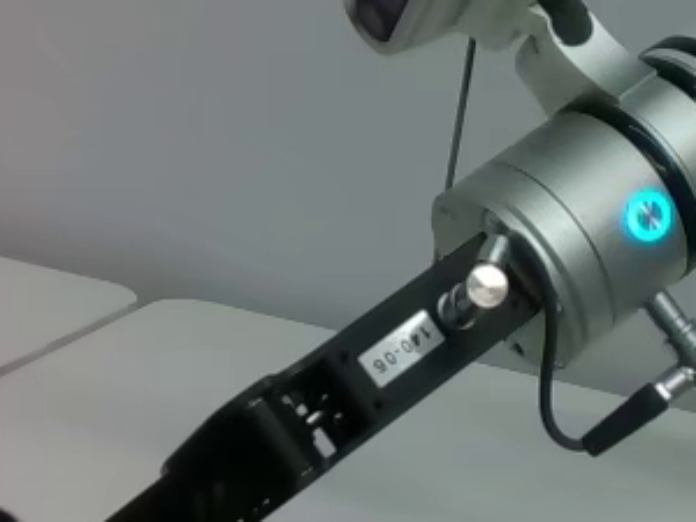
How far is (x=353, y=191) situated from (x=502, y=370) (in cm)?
13.9

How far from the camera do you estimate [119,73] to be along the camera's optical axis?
2.836 ft

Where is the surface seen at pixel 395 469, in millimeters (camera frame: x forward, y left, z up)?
(646, -22, -96)

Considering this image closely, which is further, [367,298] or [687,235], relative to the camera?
[367,298]

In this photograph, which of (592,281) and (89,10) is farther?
(89,10)

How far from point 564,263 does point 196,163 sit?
1.667 feet

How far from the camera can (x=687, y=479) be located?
0.69 metres

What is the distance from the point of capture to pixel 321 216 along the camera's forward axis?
2.800 feet

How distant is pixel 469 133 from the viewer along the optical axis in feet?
2.68

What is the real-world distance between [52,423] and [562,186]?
1.082ft

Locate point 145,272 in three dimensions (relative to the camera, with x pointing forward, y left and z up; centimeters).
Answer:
(89.0, 12.6, -0.7)

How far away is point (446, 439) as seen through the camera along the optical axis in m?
0.69

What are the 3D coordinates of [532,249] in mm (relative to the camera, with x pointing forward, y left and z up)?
(384, -50, 3)

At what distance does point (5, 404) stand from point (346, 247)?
25.8 cm

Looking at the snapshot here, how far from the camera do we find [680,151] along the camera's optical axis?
0.40m

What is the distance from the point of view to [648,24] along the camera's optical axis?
2.552 feet

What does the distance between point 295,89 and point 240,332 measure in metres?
0.15

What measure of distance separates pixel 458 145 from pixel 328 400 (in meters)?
0.46

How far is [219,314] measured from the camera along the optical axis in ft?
2.75

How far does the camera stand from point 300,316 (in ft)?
2.85
